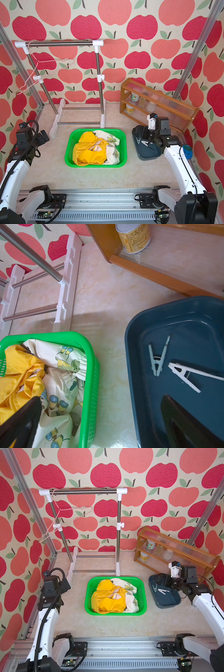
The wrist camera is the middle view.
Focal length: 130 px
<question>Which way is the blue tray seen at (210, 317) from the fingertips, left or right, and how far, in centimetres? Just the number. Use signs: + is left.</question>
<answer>-20</answer>
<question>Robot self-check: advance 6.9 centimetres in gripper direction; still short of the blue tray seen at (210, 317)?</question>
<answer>Yes</answer>
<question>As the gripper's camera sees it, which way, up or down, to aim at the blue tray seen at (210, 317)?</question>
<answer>up</answer>
